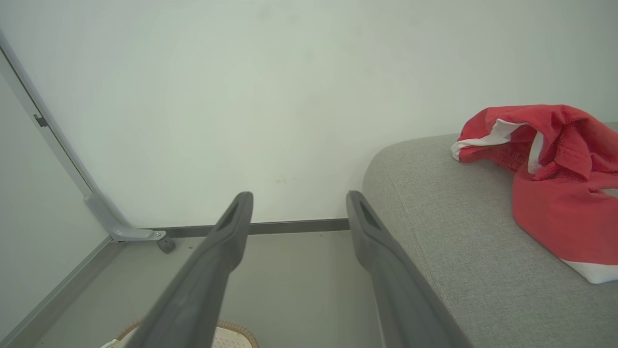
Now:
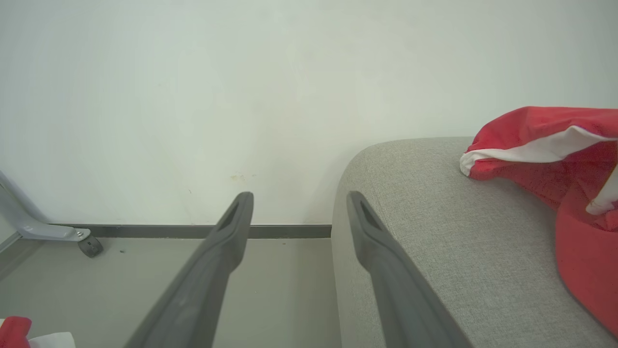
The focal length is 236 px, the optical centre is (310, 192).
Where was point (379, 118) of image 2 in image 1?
[393, 124]
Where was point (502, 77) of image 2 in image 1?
[492, 81]
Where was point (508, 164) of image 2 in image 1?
[483, 148]
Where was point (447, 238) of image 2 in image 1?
[439, 201]
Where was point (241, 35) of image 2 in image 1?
[283, 73]
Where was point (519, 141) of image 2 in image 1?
[486, 131]
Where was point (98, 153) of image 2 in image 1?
[175, 169]
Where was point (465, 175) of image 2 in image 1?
[456, 160]
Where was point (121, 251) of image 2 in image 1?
[190, 247]
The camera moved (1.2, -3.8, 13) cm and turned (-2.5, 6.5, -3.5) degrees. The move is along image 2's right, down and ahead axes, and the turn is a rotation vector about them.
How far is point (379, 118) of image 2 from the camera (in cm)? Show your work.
Same point in image 1: (393, 124)
Lens distortion: small
Without the rotation = (393, 124) rotated by (2.5, -6.5, 3.5) degrees = (369, 120)
Parallax in x = 369 − 379 = -10 px
Pixels from centre = 369 − 310 = 59 px
Depth = (focal length × move right − pixels from centre × move ahead) / parallax = (236 × 1.2 − 59 × 13) / (-10) = (283.2 − 767) / (-10) = -483.8 / (-10) = 48.4 cm
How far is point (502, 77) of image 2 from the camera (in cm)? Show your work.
Same point in image 1: (492, 81)
Lens distortion: too large to triangulate
Depth by eye ≈ 42.1 cm
